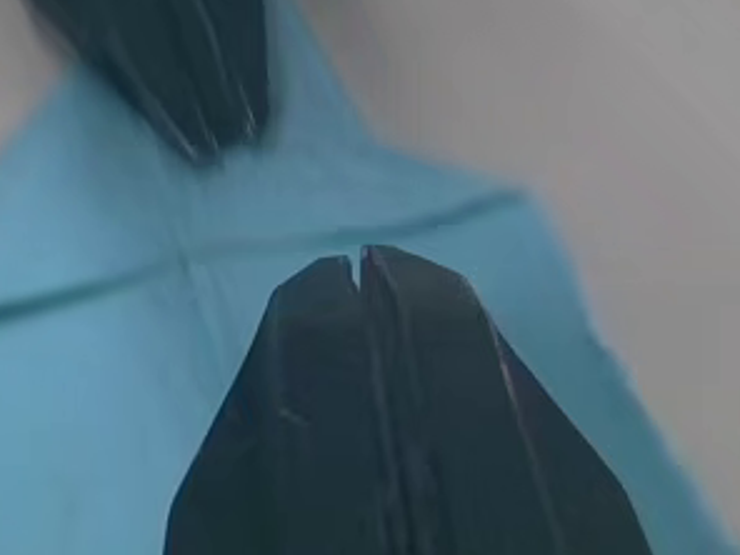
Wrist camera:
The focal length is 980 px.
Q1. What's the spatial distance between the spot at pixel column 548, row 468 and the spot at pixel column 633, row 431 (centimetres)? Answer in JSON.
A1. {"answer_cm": 3.9}

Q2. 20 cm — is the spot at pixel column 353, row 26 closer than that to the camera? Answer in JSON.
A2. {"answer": true}

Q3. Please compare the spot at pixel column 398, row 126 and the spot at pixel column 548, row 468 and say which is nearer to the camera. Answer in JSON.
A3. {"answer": "spot at pixel column 548, row 468"}

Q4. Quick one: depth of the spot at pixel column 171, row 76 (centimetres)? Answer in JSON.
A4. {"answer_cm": 11.5}

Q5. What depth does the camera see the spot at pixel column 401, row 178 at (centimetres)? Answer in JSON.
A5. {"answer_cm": 12.4}

